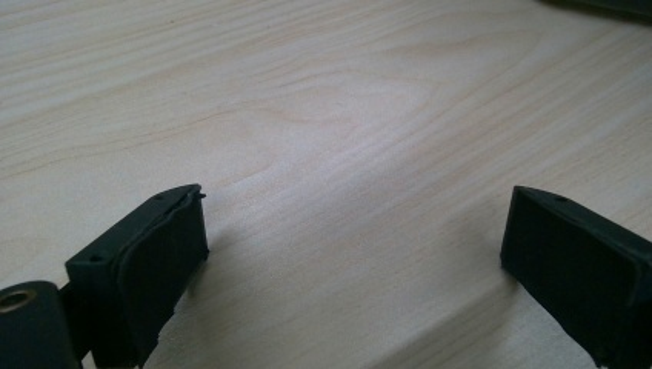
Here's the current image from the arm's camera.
nearer of the surface at x=405, y=212 and the surface at x=305, y=89	the surface at x=405, y=212
the surface at x=83, y=128 depth from viewpoint	121 mm
distant one of the surface at x=614, y=189, the surface at x=326, y=25	the surface at x=326, y=25
estimated depth of the surface at x=223, y=93	128 mm
distance camera to the surface at x=463, y=236	102 mm
the surface at x=463, y=236 / the surface at x=83, y=128 distance	137 mm
